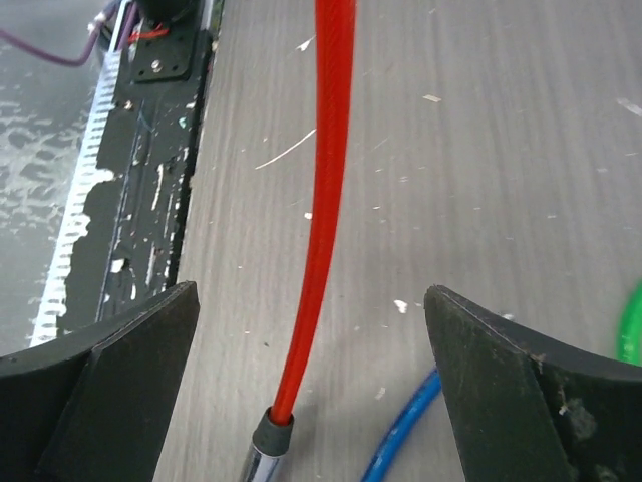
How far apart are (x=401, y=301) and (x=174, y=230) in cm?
21.3

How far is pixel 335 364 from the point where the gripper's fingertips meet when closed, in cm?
16.2

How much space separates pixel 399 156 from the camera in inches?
13.31

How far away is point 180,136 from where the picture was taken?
39.7 centimetres

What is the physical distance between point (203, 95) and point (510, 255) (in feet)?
1.101

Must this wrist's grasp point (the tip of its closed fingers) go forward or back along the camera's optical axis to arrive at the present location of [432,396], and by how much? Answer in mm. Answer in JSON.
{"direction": "forward", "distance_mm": 118}

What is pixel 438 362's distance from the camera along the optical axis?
134 millimetres

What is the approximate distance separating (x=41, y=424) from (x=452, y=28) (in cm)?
42.3

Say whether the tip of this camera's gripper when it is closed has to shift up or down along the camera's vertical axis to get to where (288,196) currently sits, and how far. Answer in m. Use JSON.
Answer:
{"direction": "up", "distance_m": 0.061}

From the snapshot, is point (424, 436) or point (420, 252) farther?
point (420, 252)

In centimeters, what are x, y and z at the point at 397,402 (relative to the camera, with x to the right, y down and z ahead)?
(5.8, 11.0, 27.6)

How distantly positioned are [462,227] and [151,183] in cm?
29.0

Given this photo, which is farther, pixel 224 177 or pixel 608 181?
pixel 224 177

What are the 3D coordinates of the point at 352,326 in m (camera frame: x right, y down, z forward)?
(0.028, 0.062, 0.300)

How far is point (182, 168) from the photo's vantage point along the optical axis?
1.256ft

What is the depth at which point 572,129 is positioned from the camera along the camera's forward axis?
31.3 centimetres

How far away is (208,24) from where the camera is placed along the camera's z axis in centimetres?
44.3

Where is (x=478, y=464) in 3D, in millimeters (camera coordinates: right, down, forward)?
(43, 57, 102)

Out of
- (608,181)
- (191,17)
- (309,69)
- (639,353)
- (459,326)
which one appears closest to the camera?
(459,326)

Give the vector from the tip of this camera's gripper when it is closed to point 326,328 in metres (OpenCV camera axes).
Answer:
(0.011, 0.046, 0.154)

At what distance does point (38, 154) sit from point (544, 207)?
1.643 ft

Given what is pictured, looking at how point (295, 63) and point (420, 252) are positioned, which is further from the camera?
point (295, 63)

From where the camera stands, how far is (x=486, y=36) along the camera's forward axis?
35.9cm

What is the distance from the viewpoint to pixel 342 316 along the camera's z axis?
0.998ft

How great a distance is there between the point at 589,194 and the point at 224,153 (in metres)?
0.311

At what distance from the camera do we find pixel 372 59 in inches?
14.87

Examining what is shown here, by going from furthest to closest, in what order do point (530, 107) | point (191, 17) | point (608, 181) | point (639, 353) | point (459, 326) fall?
1. point (191, 17)
2. point (530, 107)
3. point (608, 181)
4. point (639, 353)
5. point (459, 326)
